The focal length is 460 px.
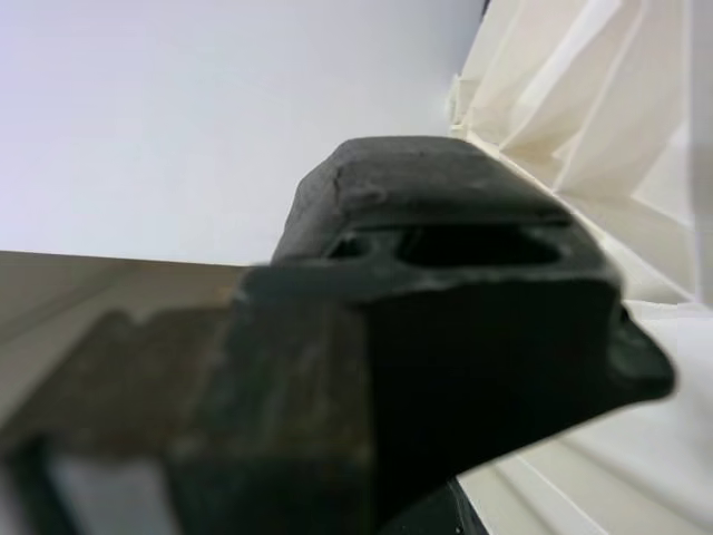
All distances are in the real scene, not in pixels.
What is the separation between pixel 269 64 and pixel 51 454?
502 millimetres

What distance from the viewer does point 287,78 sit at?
50.6 centimetres

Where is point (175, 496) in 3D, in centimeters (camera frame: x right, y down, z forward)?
(-2.1, 2.7, 5.2)

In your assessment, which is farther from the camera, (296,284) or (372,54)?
(372,54)

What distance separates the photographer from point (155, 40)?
46.2 cm

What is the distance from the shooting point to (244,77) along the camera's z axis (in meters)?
0.495

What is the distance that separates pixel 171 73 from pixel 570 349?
0.520m

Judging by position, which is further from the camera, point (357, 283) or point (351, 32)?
point (351, 32)

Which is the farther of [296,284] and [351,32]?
[351,32]

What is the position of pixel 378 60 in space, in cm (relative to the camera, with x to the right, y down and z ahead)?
(2.0, -23.3, 51.7)

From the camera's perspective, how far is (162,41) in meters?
0.464

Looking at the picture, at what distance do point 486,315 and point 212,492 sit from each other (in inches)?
1.55

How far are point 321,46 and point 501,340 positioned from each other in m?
0.509

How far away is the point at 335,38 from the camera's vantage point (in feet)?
1.638

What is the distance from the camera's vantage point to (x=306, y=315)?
63 millimetres

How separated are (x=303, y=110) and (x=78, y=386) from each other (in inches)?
18.95

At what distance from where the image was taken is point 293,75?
0.505m

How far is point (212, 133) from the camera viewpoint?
0.513m

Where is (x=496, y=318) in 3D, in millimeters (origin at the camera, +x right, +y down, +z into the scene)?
(18, 7, 61)

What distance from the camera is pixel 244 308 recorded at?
0.221 feet
